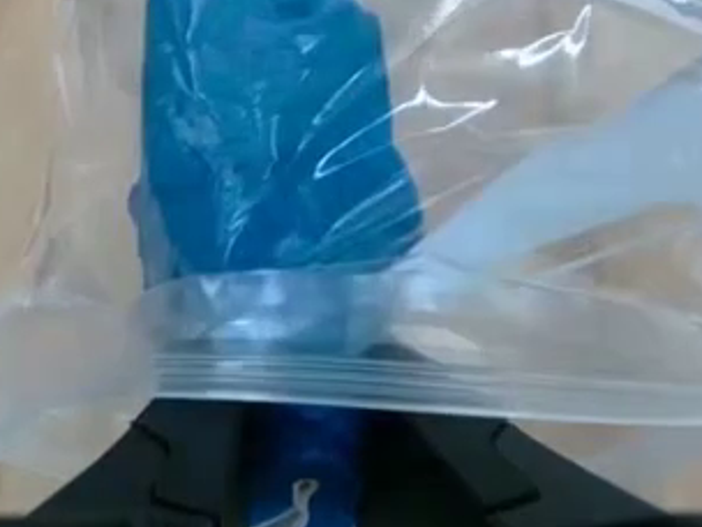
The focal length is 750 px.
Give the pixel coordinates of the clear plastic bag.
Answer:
(594, 179)

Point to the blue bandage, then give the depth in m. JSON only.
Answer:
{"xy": [271, 123], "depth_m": 0.105}

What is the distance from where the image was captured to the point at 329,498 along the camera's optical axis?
90mm

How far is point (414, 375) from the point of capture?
8.8 cm

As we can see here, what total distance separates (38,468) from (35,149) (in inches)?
3.76

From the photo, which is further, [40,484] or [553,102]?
[553,102]

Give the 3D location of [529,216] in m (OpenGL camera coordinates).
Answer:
(0.052, 0.014, -0.237)

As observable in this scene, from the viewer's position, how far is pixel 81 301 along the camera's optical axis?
0.187m

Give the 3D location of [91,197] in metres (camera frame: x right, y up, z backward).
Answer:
(-0.074, 0.019, -0.203)

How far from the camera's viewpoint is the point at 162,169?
101 mm

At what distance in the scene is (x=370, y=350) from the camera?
90 millimetres

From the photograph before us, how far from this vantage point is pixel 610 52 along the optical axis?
0.286 metres

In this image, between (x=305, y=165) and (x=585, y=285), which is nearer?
(x=305, y=165)

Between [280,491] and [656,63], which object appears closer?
[280,491]

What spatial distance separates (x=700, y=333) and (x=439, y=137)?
94mm

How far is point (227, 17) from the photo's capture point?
0.378 ft

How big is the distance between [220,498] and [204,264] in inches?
1.50

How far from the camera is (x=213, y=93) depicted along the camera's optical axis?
0.106 meters
